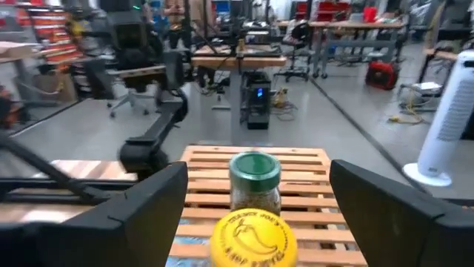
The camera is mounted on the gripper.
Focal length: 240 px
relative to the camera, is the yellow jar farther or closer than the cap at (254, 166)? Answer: closer
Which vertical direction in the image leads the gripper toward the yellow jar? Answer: down
